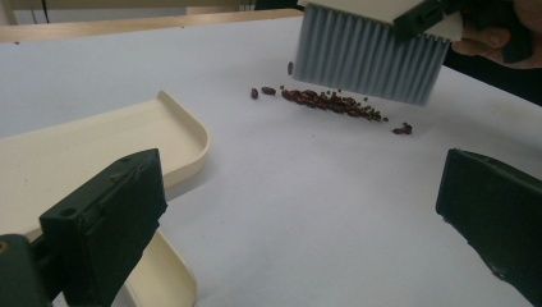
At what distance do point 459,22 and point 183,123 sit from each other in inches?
10.69

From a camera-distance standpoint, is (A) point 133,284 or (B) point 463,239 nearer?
(A) point 133,284

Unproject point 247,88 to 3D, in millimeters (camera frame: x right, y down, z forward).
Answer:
(-27, -74, 319)

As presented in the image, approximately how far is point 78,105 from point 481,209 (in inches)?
11.18

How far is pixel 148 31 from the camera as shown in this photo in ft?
1.260

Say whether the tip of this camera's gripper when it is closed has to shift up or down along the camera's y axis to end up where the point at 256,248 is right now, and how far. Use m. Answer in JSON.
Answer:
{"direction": "down", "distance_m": 0.058}

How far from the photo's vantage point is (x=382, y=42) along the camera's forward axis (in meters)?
0.261

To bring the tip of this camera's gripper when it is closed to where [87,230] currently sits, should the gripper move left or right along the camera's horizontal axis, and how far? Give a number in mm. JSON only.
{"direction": "left", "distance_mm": 47}

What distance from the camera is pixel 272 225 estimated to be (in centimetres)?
18.8

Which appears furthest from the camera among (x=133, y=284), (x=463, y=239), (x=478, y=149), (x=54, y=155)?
(x=478, y=149)

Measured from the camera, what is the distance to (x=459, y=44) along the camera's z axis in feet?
0.969

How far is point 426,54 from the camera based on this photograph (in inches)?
10.59

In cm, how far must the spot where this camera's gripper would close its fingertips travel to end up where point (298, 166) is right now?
12.8

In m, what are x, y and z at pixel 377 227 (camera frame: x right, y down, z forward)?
(0.080, 0.055, 0.207)

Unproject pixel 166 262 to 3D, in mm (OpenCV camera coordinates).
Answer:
(-59, 61, 155)

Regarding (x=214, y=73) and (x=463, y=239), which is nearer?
(x=463, y=239)

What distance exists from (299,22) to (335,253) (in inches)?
20.00

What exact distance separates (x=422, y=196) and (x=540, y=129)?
12.30 inches

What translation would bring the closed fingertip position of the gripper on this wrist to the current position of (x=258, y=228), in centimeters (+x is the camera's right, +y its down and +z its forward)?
(-1.8, 4.8, 7.4)

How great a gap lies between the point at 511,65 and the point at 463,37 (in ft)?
0.225

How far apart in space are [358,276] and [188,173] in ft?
0.435

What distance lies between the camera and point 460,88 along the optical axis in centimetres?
46.6

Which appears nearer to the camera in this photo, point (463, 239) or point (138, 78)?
point (463, 239)

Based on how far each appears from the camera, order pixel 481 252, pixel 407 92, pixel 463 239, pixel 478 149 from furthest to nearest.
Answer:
pixel 478 149 → pixel 407 92 → pixel 463 239 → pixel 481 252

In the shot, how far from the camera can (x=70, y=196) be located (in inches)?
2.43

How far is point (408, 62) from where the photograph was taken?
0.271 meters

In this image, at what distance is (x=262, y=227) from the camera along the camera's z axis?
0.611 feet
